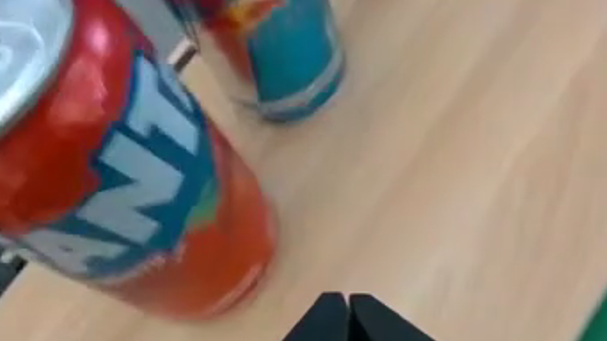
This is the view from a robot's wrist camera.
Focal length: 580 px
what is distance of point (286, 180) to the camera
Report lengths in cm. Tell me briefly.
About 23.2 centimeters.
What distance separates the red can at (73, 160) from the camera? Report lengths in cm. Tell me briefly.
Approximately 12.5 centimeters.
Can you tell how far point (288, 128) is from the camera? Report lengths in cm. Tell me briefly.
Estimated at 24.2 centimeters.
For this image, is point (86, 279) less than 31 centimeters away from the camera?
Yes.
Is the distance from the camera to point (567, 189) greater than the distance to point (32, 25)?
Yes.
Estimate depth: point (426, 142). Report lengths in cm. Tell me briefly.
22.2 centimeters, roughly.
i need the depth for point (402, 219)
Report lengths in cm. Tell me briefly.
About 21.1 centimeters from the camera.
